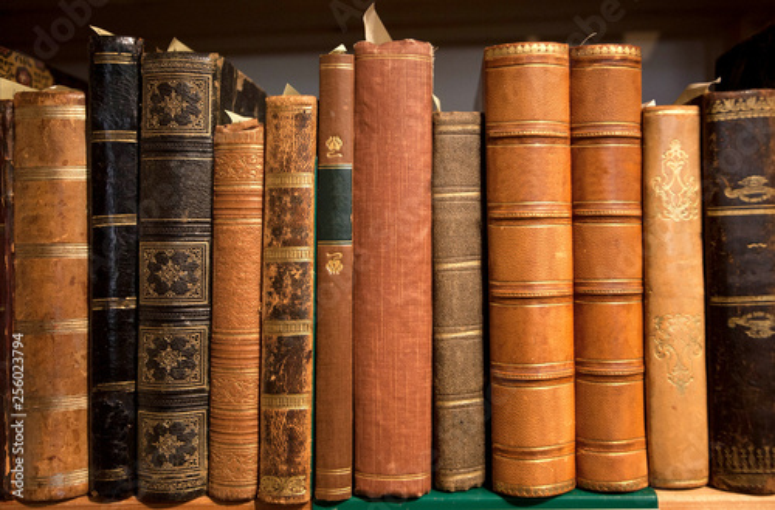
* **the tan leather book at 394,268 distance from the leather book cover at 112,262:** 13.1 centimeters
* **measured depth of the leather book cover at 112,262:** 43.7 centimeters
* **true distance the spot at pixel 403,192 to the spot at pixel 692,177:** 13.7 centimeters
